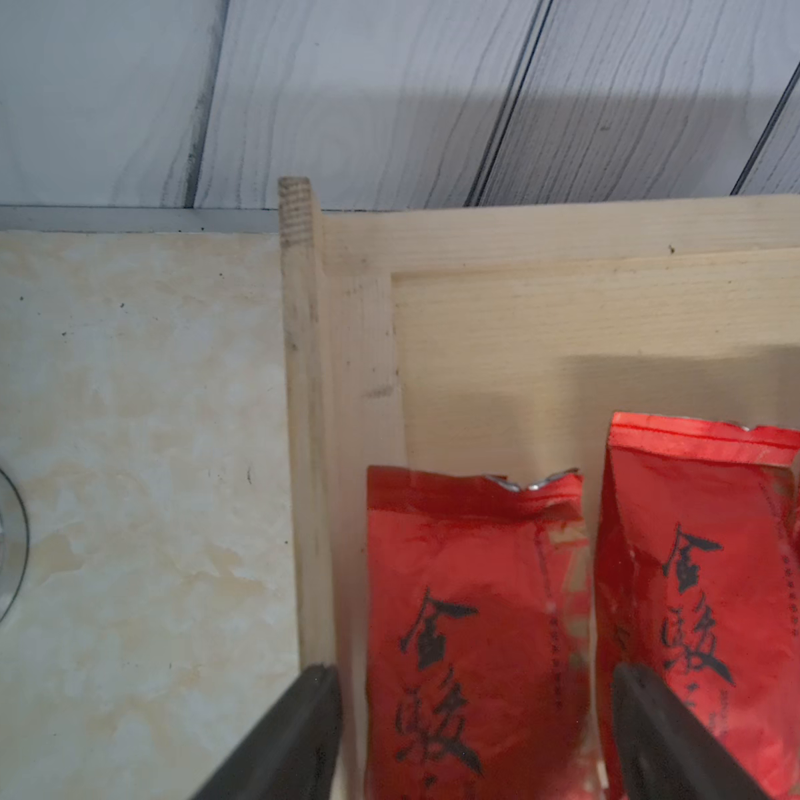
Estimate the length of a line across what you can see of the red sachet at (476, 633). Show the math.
True span: about 4.5 cm
Edges: (369, 633), (589, 633)
Span in pixels = 589 - 369 = 220 px
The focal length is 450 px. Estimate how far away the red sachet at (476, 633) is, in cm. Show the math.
Distance from the camera = focal length * true span / span in pixels = 450 * 4.5 / 220 = 9.2 cm
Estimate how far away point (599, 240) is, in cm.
14.3
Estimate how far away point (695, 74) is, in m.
0.284
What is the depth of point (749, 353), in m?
0.143
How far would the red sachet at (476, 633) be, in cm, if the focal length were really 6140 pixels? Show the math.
Distance from the camera = focal length * true span / span in pixels = 6140 * 4.5 / 220 = 125.6 cm
